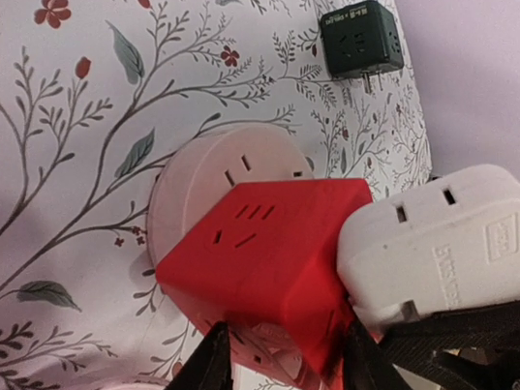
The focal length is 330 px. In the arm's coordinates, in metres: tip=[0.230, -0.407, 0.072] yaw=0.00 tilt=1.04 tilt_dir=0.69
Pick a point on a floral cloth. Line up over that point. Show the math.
Floral cloth: pixel (125, 48)
Going straight down, the gripper lands at: (287, 338)
Error right in the picture: about -0.026 m
Error up in the picture: about 0.111 m
Picture right, in the arm's axes = (cos(yaw), sin(yaw)) = (cos(0.00), sin(0.00)) = (1.000, 0.000)
Picture up, in the arm's axes = (-sin(yaw), cos(yaw)) = (0.000, 1.000)
Move = error right * picture right + error up * picture up = -0.026 * (1.000, 0.000) + 0.111 * (0.000, 1.000) = (-0.026, 0.111) m
New position = tip + move = (0.230, -0.407) + (-0.026, 0.111) = (0.204, -0.296) m
Length of the move = sqrt((-0.026)^2 + 0.111^2) = 0.114 m
Lined up already (within 0.02 m)? 0.114 >= 0.02, so no
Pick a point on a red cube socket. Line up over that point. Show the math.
Red cube socket: pixel (254, 268)
Going straight down, the gripper lands at: (287, 338)
Error right in the picture: about -0.009 m
Error up in the picture: about 0.023 m
Picture right, in the arm's axes = (cos(yaw), sin(yaw)) = (cos(0.00), sin(0.00)) = (1.000, 0.000)
Picture up, in the arm's axes = (-sin(yaw), cos(yaw)) = (0.000, 1.000)
Move = error right * picture right + error up * picture up = -0.009 * (1.000, 0.000) + 0.023 * (0.000, 1.000) = (-0.009, 0.023) m
New position = tip + move = (0.230, -0.407) + (-0.009, 0.023) = (0.221, -0.384) m
Length of the move = sqrt((-0.009)^2 + 0.023^2) = 0.025 m
Lined up already (within 0.02 m)? 0.025 >= 0.02, so no
